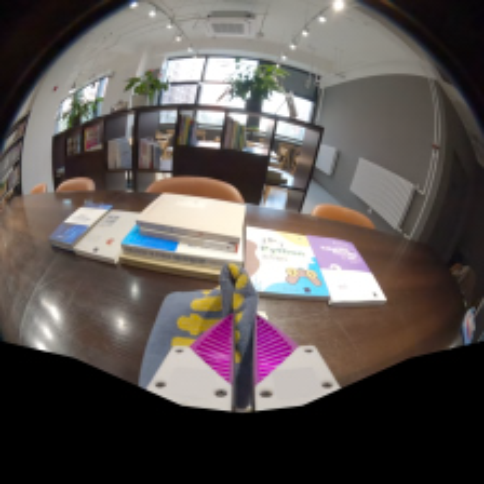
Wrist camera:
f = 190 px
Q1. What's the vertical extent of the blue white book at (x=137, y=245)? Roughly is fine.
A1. 51 mm.

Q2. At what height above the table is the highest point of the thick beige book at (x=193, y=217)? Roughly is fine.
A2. 88 mm.

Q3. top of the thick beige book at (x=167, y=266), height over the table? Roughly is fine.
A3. 23 mm.

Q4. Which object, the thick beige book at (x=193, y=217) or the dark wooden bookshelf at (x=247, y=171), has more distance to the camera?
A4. The dark wooden bookshelf.

